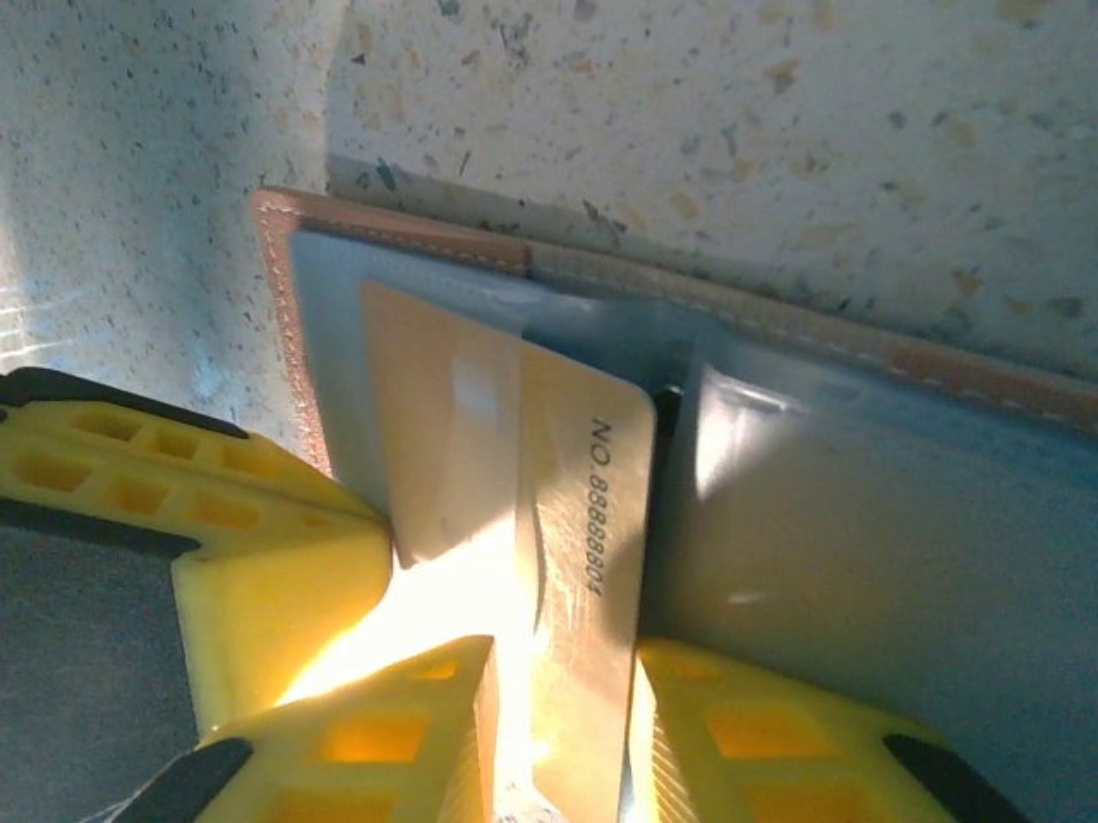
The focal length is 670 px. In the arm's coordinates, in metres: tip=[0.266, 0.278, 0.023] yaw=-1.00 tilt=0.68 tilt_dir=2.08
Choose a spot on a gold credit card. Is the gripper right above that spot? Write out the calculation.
Gold credit card: pixel (592, 534)
Where the gripper would land: (590, 640)
Gap right in the picture ≈ 0.000 m
Gap up in the picture ≈ 0.019 m
Picture right, in the arm's axes = (cos(yaw), sin(yaw)) = (cos(-1.00), sin(-1.00)) = (0.540, -0.841)
Picture up, in the arm's axes = (-sin(yaw), cos(yaw)) = (0.841, 0.540)
Move = gap right × picture right + gap up × picture up = 0.000 × (0.540, -0.841) + 0.019 × (0.841, 0.540) = (0.016, 0.010) m
Target = tip + move = (0.266, 0.278) + (0.016, 0.010) = (0.282, 0.288) m
Length of the move = √(0.016² + 0.010²) = 0.019 m
Lined up (within 0.02 m)? 0.019 < 0.02, so yes
